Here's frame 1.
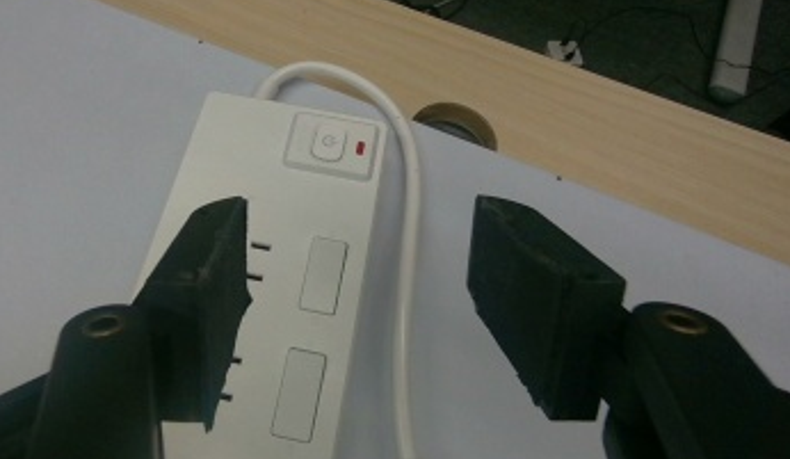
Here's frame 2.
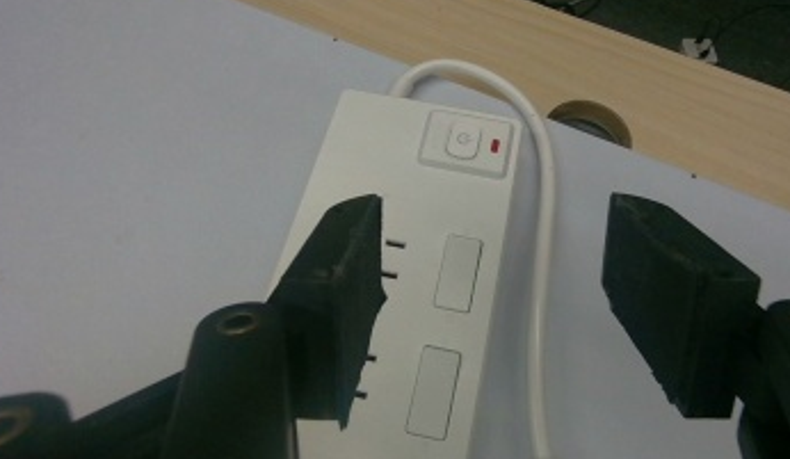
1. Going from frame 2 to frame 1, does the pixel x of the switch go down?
yes
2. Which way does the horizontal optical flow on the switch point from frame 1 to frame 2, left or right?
right
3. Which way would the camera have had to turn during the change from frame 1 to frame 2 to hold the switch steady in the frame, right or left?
right
